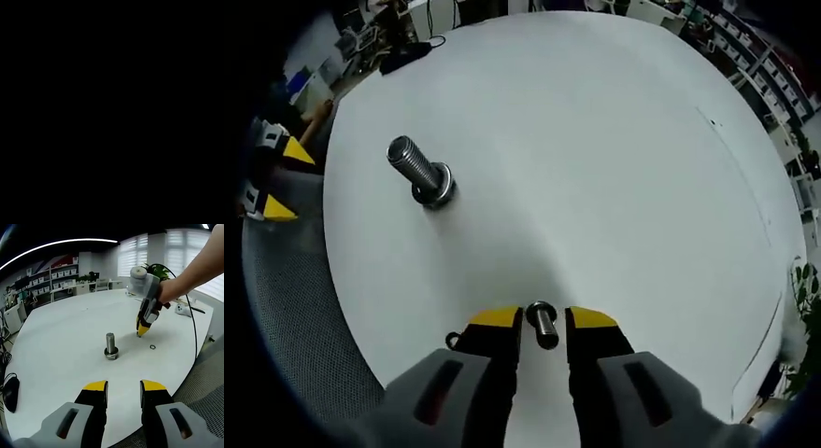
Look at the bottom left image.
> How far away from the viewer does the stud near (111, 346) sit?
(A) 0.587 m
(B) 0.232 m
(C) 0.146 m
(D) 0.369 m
(B)
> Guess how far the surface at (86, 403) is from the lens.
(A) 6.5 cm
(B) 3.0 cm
(A)
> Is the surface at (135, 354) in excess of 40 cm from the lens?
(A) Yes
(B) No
(B)
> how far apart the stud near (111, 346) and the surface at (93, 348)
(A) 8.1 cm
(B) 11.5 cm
(A)
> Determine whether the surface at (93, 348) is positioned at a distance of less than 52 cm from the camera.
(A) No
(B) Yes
(B)
